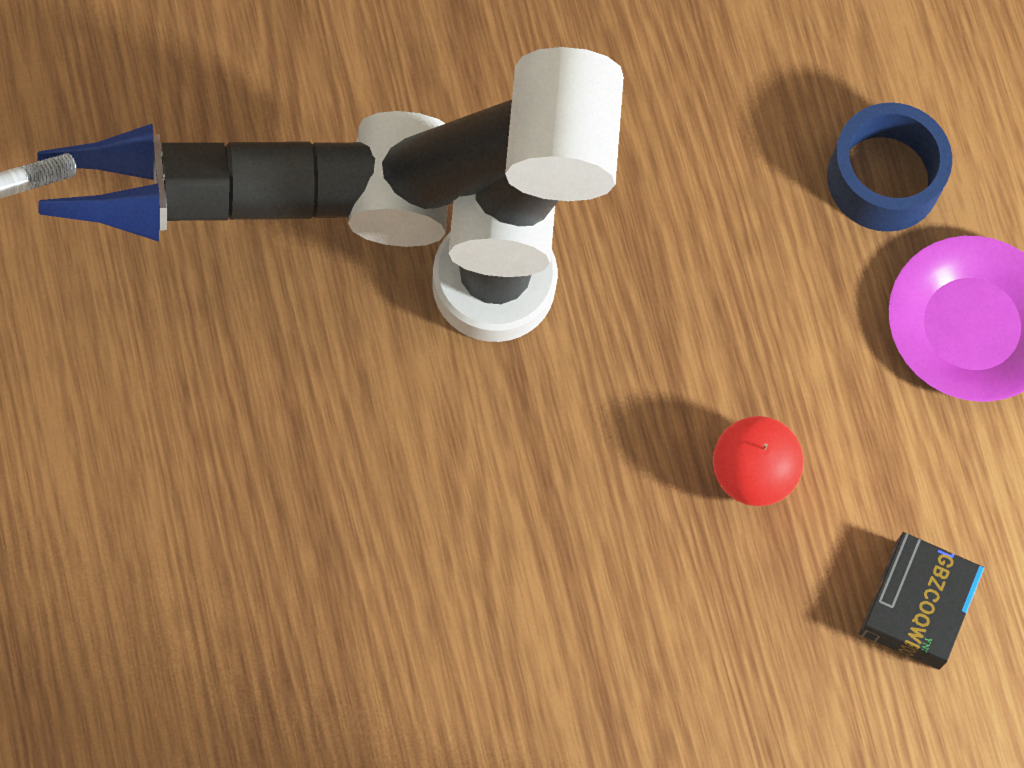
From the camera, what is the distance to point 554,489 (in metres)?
2.096

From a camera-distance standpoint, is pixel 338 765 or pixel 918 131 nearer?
pixel 338 765

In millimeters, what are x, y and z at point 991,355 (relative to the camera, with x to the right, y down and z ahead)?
(396, -24, 2149)

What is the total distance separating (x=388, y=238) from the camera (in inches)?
81.90

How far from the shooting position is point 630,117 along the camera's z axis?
220.5cm

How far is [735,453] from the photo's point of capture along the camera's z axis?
6.726 feet

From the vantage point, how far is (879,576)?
208.7cm

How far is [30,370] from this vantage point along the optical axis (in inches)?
82.84

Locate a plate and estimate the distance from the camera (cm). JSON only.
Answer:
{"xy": [963, 317], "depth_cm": 215.8}

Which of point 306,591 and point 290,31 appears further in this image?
point 290,31

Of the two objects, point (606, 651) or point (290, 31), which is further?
point (290, 31)

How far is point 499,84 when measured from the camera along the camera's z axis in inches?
86.93

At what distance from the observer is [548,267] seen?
211.9 cm

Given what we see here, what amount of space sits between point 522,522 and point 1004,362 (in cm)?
42.2

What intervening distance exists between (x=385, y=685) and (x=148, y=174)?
446mm

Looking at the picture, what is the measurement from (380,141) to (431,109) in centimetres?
16.1

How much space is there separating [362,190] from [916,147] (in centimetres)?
49.0

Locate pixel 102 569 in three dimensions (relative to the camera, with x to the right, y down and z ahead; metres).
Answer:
(-0.323, 0.146, 2.055)
